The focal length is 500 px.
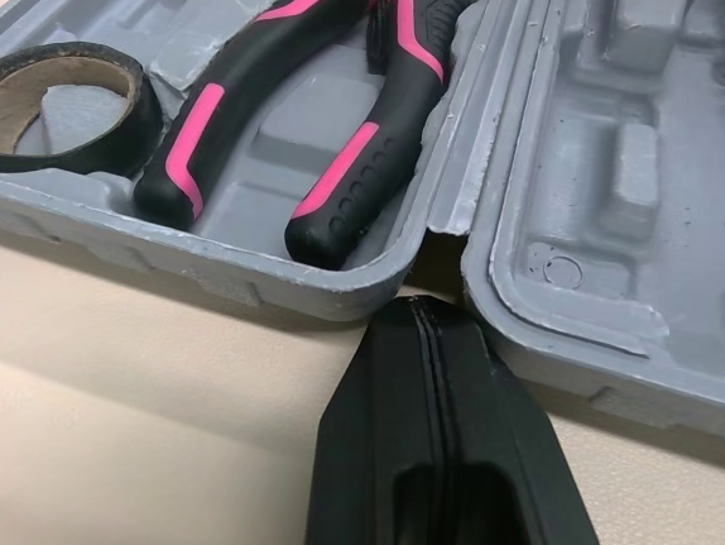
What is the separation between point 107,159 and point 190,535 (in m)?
0.08

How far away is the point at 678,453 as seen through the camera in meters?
0.09

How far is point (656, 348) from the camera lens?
0.247ft

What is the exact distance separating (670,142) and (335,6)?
0.09 meters

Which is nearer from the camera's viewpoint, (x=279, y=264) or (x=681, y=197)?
(x=279, y=264)

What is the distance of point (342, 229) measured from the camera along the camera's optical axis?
9.2 cm

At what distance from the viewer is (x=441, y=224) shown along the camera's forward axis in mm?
90

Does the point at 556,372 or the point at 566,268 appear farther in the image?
the point at 566,268

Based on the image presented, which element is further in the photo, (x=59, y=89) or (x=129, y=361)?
(x=59, y=89)

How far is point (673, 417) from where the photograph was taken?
7.8cm

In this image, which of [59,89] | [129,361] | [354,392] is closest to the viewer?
[354,392]

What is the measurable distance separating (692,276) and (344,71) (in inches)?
3.74

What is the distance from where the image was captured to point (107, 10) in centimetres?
14.3

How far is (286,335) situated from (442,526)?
1.89 inches

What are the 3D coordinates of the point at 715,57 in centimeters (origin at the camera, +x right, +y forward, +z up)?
(9.4, 13.0, 5.7)

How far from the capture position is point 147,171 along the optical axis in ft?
0.33

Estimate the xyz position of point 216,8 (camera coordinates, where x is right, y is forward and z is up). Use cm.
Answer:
(-3.9, 13.3, 7.1)

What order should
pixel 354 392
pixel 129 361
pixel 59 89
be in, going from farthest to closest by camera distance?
pixel 59 89 > pixel 129 361 > pixel 354 392

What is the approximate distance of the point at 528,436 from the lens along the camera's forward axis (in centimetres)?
6.4

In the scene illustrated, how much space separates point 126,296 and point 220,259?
32 mm

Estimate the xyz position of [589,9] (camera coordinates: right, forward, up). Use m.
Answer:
(0.062, 0.133, 0.072)

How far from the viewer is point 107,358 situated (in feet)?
0.32

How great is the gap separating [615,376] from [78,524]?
0.09 meters
